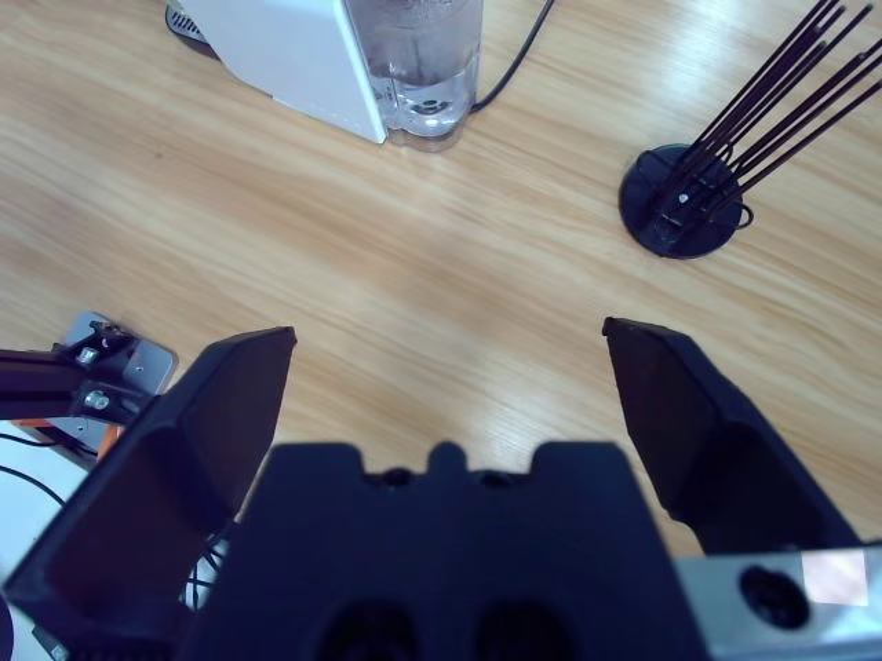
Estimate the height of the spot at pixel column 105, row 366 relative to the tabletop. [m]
0.027
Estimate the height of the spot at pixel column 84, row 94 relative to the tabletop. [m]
0.000
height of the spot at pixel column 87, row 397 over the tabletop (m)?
0.043
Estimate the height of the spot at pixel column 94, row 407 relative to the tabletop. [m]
0.039
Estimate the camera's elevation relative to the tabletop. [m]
0.377
